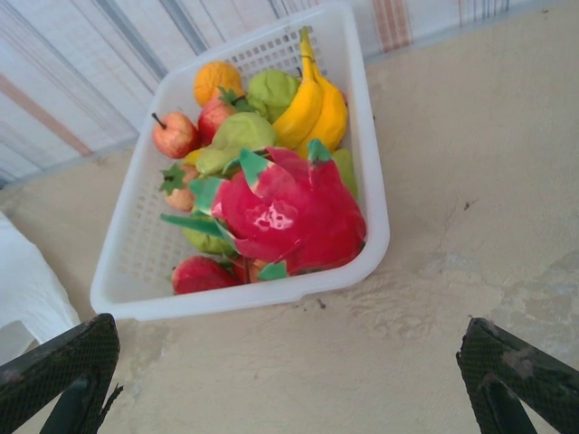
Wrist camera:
- Estimate the distance from the camera to point 142,120.
- 64.6 centimeters
- Guess how far point 90,95 is from the lens.
- 60.6 centimeters
- If you stretched a string from point 409,56 straight to point 90,95, how long would it be?
- 51.8 centimeters
- Straight-line distance, point 349,76 to point 283,412?
- 30.7 centimeters
- What's the distance from my viewpoint to point 409,56?
- 46.5 centimeters
- For this image, determine the depth of point 283,412.
- 30.0 centimeters
- Depth reading at point 349,76?
- 33.6 centimeters
